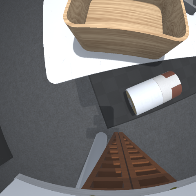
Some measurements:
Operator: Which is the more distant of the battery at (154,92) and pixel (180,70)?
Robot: pixel (180,70)
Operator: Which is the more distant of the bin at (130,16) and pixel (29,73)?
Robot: pixel (29,73)
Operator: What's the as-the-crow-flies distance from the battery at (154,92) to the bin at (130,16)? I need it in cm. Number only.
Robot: 11.5
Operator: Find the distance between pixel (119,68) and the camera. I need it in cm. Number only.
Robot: 14.7
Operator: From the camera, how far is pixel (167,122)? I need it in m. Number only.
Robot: 0.804
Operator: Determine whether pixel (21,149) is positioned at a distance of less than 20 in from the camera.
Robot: nope
